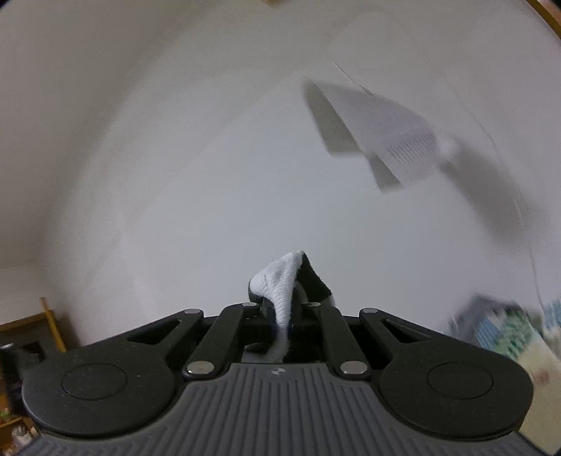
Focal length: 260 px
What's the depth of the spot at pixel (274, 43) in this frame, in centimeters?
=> 79.8cm.
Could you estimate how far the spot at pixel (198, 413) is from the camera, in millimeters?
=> 40mm.
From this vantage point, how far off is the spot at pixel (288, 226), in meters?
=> 0.839m.
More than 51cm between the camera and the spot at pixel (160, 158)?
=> Yes.
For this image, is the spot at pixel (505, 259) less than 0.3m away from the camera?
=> No.
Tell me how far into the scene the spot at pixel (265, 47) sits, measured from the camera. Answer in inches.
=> 32.0in.
